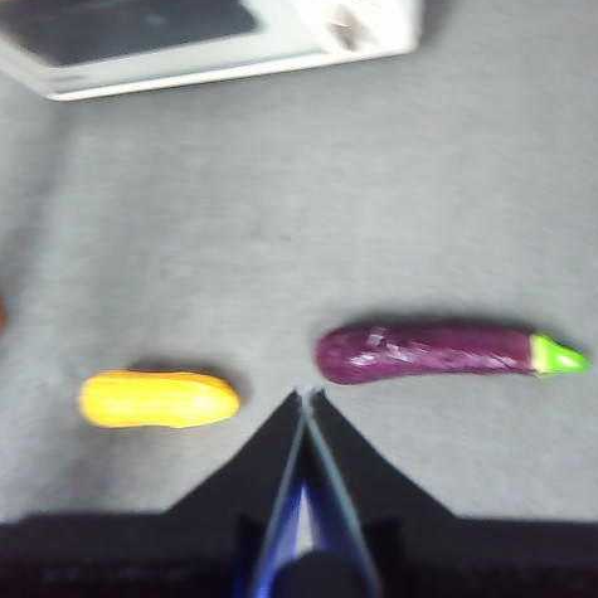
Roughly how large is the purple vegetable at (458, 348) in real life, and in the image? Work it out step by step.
Actual span ≈ 15.3 cm
Edges: (316, 356), (557, 344)
Span in pixels = √((557 - 316)² + (356 - 344)²) = 241 px
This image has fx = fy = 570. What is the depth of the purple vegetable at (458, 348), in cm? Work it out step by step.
Depth = focal length × actual span / span in pixels = 570 × 15.3 / 241 = 36.2 cm
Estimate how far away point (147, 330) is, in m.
0.494
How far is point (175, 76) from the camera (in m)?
0.494
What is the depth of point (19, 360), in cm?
54.7
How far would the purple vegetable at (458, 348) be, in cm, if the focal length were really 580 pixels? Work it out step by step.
Depth = focal length × actual span / span in pixels = 580 × 15.3 / 241 = 36.8 cm
